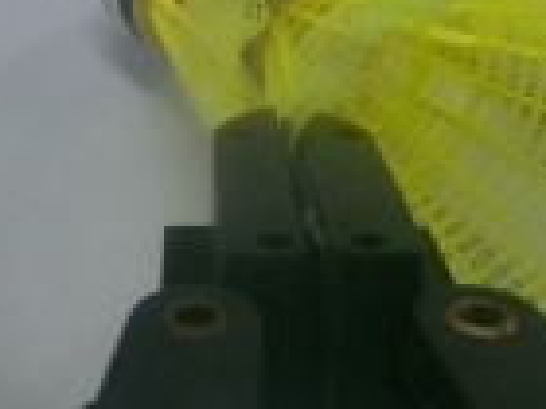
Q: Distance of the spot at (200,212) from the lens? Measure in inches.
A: 6.5 inches.
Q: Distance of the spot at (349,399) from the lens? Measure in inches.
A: 3.2 inches.
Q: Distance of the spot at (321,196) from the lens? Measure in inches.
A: 3.5 inches.
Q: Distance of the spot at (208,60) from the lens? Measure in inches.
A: 5.9 inches.
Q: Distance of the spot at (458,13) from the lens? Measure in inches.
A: 5.6 inches.
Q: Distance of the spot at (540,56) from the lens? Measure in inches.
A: 5.6 inches.
